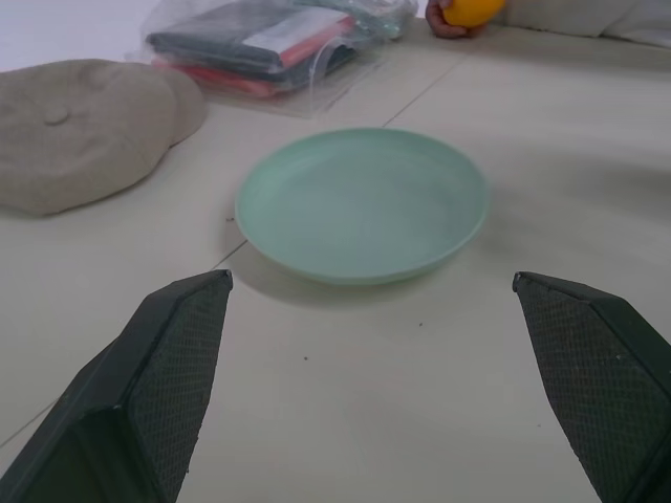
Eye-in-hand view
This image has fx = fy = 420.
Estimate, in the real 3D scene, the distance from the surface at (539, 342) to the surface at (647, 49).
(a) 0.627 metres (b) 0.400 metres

(a)

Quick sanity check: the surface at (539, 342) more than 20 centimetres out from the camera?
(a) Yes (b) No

(b)

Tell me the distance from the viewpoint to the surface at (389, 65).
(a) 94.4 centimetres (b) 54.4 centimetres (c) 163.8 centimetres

(b)

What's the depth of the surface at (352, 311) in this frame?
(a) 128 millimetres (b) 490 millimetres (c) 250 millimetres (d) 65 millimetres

(c)

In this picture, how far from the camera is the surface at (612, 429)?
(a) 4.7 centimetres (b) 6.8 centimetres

(b)

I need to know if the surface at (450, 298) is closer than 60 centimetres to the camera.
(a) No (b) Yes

(b)

